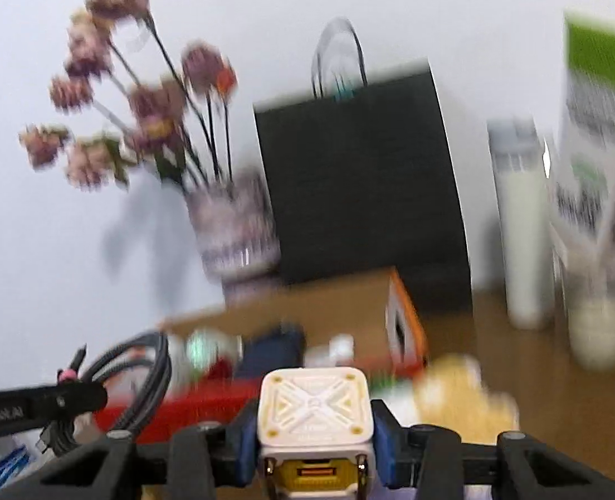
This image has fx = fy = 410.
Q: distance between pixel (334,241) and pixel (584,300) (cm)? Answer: 32.7
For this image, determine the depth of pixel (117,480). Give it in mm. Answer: 63
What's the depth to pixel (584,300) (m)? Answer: 0.315
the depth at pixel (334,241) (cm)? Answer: 55.5
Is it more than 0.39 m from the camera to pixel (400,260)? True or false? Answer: true
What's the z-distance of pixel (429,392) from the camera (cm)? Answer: 26.5
